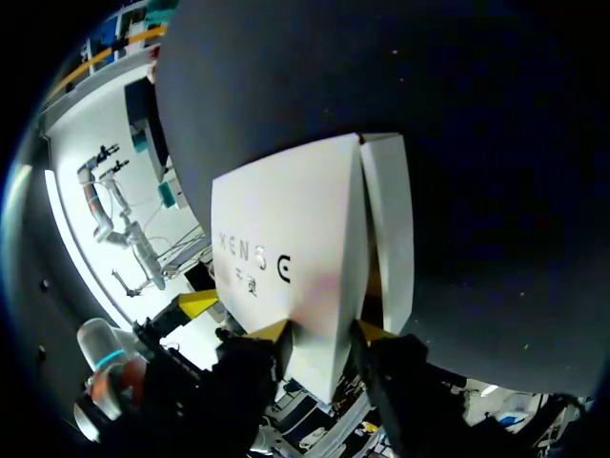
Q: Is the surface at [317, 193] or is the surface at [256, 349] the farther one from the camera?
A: surface at [317, 193]
